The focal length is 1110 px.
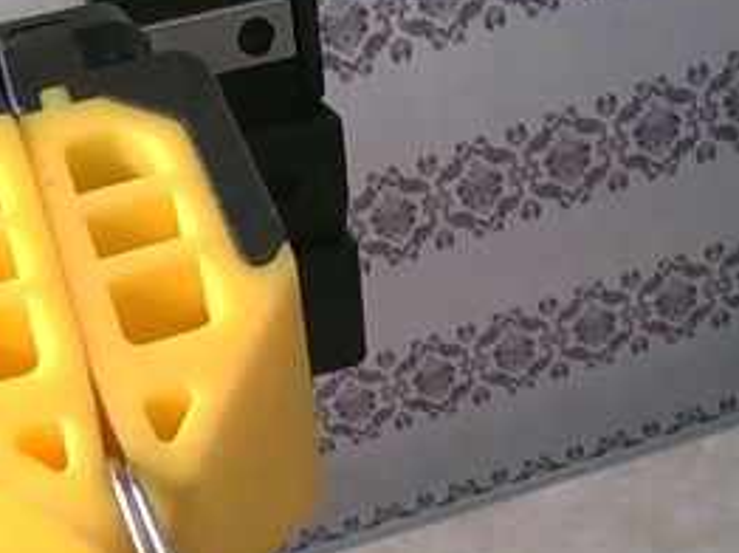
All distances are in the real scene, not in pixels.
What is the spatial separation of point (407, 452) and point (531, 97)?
0.907 feet

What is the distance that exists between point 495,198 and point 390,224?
0.072 m

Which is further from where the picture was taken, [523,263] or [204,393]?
[523,263]

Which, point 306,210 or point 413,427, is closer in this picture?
point 306,210

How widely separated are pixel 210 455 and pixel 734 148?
0.748 m

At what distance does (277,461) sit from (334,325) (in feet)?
0.230

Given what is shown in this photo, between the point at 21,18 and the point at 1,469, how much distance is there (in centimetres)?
8.0

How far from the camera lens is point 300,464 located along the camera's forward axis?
0.126 meters

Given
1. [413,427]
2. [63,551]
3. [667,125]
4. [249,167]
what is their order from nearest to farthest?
[63,551]
[249,167]
[667,125]
[413,427]

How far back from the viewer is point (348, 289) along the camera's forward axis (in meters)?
0.189

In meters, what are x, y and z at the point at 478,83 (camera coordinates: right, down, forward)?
(0.066, -0.121, 0.739)

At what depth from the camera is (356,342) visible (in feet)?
0.634

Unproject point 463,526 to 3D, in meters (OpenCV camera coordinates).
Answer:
(0.065, 0.174, 0.784)

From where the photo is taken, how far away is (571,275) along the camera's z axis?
81.7cm

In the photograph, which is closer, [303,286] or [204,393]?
[204,393]

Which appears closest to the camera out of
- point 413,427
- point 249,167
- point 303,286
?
point 249,167

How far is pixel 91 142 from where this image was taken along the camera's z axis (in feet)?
0.440

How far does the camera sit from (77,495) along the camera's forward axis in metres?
0.101

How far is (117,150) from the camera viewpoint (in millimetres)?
135

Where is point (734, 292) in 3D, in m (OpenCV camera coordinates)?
(0.259, 0.013, 0.855)

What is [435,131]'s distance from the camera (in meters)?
0.745

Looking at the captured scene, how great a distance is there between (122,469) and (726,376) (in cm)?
83.6

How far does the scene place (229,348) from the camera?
11.4 cm
